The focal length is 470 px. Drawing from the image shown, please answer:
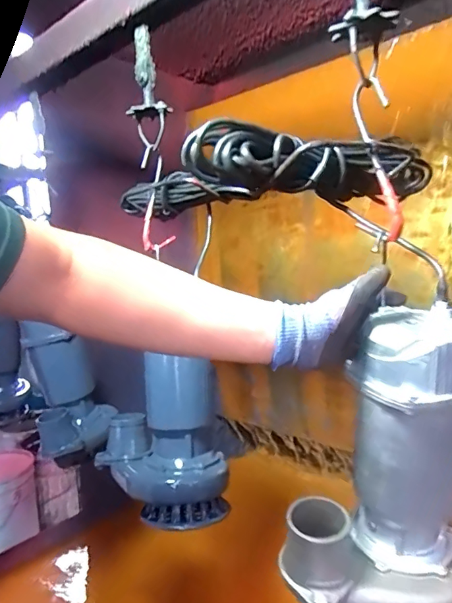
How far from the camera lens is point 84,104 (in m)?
1.333

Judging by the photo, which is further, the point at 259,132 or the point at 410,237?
the point at 410,237

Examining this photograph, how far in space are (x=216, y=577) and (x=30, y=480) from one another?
73.1 cm

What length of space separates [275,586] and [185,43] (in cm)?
169.2

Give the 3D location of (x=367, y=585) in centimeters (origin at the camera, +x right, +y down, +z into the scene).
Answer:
(16.4, 32.8, 54.8)

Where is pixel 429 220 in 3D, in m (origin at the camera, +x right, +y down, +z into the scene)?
(0.538, -0.214, 1.252)

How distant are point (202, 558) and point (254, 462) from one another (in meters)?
0.606

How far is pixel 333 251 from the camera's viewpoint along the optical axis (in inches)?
58.28

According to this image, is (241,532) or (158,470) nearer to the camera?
(158,470)

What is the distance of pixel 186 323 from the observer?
0.487 meters

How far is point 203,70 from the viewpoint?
1.744 m

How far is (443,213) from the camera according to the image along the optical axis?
4.019 ft

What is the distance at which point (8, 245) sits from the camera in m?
0.393

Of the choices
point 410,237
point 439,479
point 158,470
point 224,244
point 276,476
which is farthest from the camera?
point 276,476

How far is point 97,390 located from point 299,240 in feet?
2.558

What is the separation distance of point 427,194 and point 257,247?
598 mm

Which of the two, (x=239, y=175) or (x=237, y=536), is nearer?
(x=239, y=175)

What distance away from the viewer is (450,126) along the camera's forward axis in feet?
3.936

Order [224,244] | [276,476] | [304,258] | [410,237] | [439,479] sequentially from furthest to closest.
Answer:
[276,476]
[224,244]
[304,258]
[410,237]
[439,479]

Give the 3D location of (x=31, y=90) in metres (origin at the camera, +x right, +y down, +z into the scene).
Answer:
(-0.432, -0.468, 1.049)

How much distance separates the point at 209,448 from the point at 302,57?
137.4 cm

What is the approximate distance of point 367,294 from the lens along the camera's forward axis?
534 millimetres

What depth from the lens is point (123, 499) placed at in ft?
5.648
